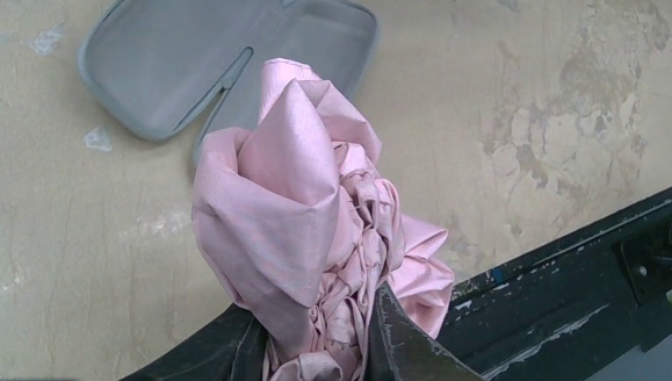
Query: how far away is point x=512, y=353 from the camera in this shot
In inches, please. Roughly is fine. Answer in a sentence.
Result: Point x=512, y=353 appears at a camera distance of 17 in.
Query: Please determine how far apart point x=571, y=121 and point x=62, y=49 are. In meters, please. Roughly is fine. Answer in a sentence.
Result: The distance separating point x=571, y=121 and point x=62, y=49 is roughly 0.47 m.
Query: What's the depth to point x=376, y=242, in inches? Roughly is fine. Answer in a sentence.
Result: From the viewpoint of this photo, point x=376, y=242 is 5 in away.
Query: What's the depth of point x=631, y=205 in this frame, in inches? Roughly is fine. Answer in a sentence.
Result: Point x=631, y=205 is at a depth of 21 in.
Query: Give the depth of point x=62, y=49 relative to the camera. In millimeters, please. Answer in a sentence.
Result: The camera sees point x=62, y=49 at a depth of 329 mm.
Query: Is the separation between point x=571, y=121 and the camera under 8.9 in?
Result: nope
